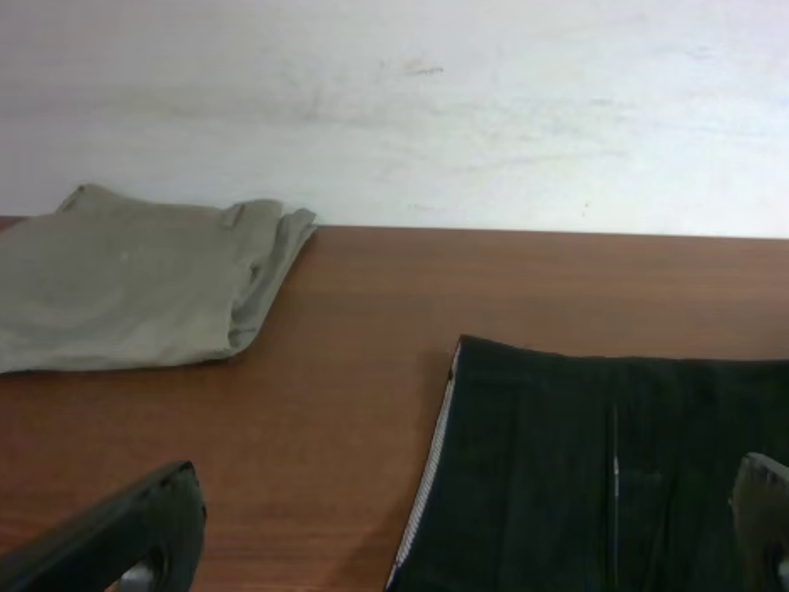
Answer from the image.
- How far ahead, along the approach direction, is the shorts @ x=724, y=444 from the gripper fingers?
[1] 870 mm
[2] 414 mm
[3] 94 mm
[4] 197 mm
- [4] 197 mm
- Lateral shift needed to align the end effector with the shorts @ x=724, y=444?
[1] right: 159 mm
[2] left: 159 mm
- [1] right: 159 mm
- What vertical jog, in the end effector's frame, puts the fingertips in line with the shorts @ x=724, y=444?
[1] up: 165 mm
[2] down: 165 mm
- [2] down: 165 mm
